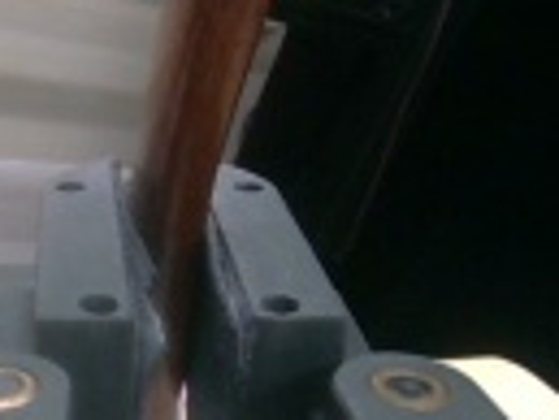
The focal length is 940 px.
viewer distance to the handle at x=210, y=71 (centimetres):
8.6
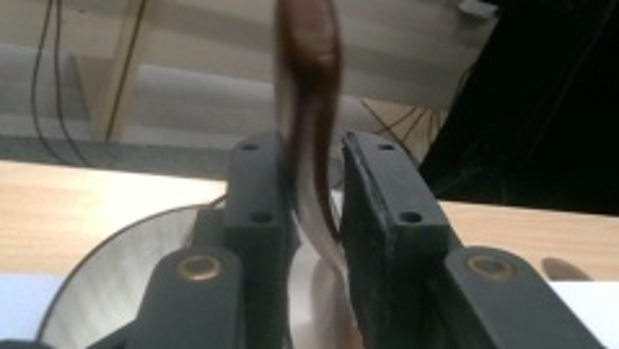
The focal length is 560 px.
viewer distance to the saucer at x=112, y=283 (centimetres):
19.7
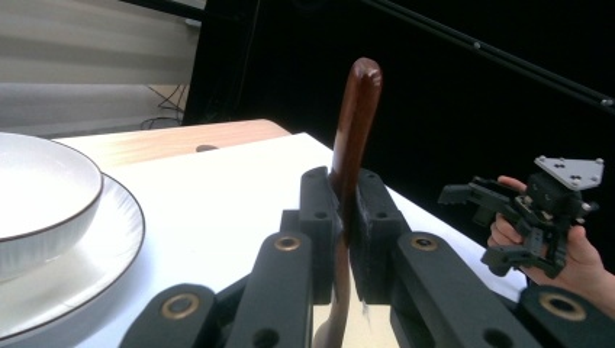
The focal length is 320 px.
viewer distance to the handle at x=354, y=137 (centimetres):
8.6
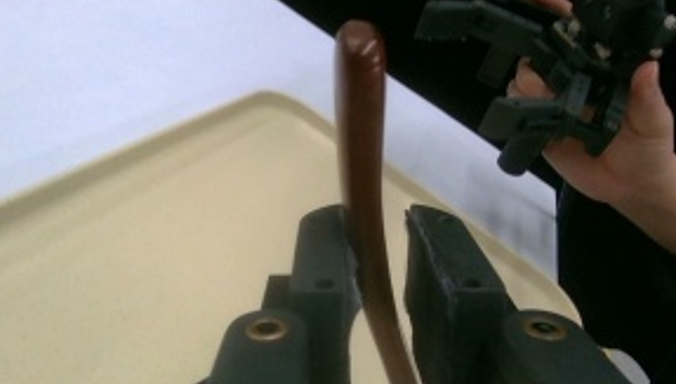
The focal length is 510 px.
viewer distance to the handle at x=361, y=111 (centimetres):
8.0
